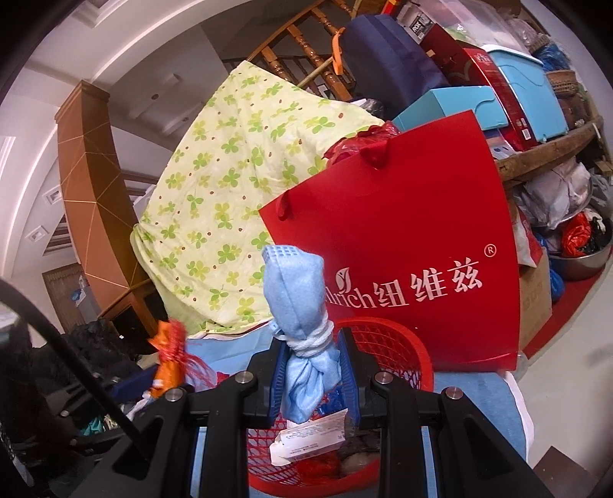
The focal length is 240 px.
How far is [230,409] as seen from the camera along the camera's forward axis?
0.202 ft

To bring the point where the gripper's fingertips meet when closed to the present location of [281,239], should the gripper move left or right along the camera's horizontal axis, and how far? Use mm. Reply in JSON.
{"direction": "left", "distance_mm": 45}

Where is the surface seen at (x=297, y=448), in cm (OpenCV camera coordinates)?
(-1.5, 19.8, 20.7)

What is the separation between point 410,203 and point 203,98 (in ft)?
11.692

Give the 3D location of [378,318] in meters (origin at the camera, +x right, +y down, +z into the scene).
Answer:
(0.085, 0.061, 0.282)

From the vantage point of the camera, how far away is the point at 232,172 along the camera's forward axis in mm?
1101

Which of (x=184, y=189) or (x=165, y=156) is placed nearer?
(x=184, y=189)

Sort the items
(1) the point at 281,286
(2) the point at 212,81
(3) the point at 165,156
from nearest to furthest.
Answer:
(1) the point at 281,286 < (2) the point at 212,81 < (3) the point at 165,156

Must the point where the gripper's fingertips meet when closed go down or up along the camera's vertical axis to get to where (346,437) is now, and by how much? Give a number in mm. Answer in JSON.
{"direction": "down", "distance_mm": 142}

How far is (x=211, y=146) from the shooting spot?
1089 mm

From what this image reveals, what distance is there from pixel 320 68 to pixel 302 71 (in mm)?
2939

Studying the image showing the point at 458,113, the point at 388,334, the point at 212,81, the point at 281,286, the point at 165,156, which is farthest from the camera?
the point at 165,156

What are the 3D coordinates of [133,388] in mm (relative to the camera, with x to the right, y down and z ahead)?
(-146, 98, 135)

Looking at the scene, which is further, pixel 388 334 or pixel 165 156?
pixel 165 156

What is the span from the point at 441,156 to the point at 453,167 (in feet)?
0.048

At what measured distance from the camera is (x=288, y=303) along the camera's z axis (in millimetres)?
98

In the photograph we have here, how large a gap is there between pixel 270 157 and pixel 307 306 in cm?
85.6

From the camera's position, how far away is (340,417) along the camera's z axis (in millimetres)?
237

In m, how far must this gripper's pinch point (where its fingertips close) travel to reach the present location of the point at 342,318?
0.226

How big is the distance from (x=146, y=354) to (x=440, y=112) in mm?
1673

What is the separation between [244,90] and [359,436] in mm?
1414

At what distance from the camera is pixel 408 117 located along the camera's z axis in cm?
44.4

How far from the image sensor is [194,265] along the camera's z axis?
1.151 metres

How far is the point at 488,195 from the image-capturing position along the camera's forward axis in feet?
0.526

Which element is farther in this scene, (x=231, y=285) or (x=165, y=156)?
(x=165, y=156)

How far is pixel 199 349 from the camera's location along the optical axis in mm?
827

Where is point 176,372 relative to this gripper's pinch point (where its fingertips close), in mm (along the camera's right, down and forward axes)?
(-106, 44, 21)
